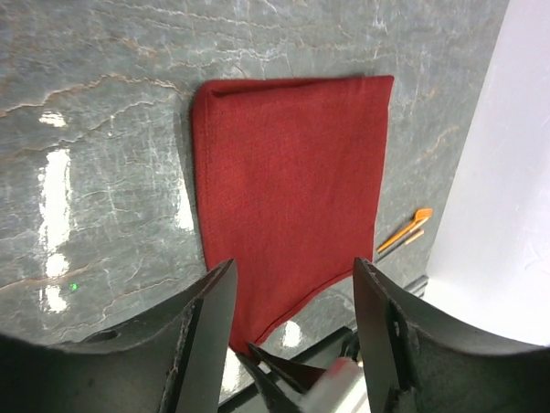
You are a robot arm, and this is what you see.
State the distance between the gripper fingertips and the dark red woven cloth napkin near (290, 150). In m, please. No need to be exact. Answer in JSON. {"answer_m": 0.18}
